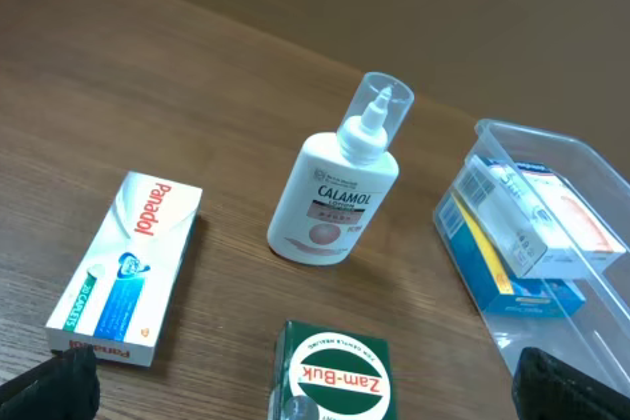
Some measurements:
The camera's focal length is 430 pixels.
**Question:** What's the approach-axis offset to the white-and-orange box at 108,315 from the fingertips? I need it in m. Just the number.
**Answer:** 0.099

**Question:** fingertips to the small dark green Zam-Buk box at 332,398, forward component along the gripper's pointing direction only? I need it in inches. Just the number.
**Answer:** 3.4

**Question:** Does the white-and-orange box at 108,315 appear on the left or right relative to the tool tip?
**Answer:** left

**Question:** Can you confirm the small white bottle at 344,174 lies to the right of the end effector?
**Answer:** Yes.

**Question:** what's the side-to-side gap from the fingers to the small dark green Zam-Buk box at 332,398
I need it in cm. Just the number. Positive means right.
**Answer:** 1.3

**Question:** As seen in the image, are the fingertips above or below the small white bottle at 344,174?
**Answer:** Below.

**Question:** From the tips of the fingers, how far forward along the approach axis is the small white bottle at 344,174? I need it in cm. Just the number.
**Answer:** 16.6

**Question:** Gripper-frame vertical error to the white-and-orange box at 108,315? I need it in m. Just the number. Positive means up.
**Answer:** -0.065

